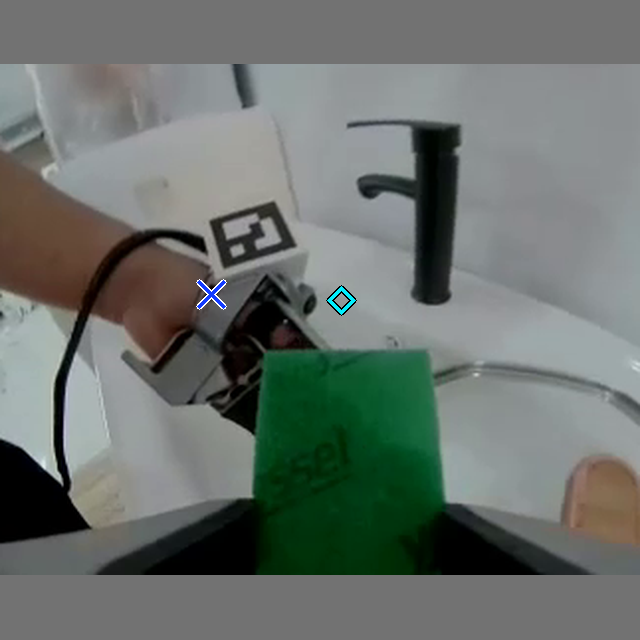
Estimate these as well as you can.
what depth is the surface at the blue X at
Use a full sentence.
The distance from the camera to the surface at the blue X is 7.4 inches.
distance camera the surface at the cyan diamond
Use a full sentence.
The camera is separated from the surface at the cyan diamond by 14.4 inches.
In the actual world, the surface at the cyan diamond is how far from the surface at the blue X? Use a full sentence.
Measured in 3D, the distance from the surface at the cyan diamond to the surface at the blue X is 8.0 inches.
